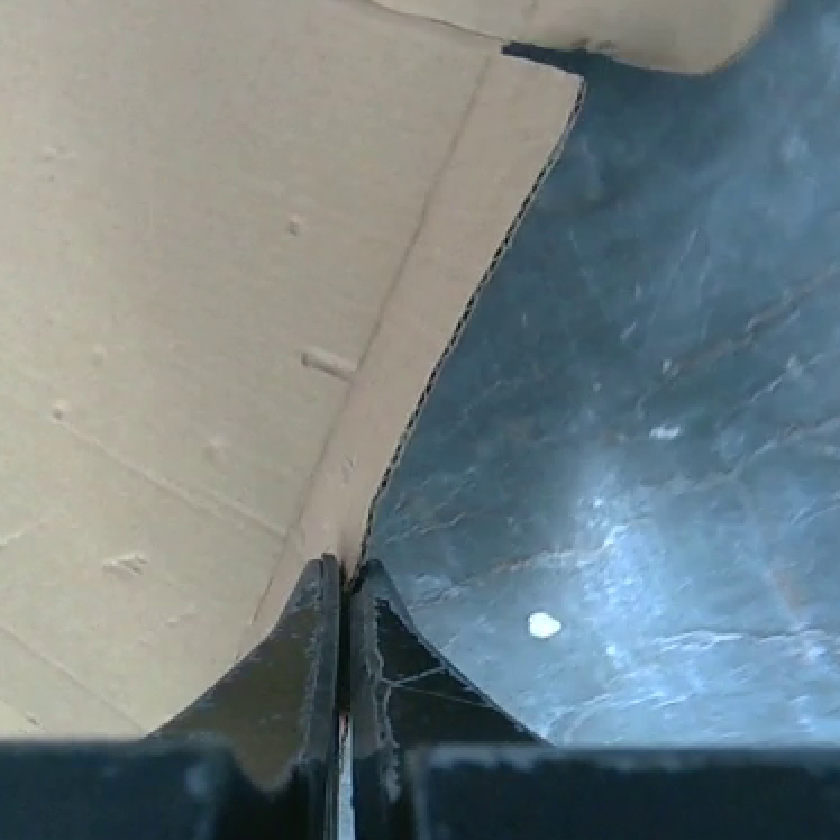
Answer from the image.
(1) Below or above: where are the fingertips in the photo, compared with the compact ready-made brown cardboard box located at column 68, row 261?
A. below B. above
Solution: A. below
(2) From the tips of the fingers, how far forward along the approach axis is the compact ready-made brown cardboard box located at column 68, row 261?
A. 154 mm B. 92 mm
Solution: B. 92 mm
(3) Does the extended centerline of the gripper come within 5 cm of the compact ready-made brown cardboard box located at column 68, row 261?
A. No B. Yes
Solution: A. No
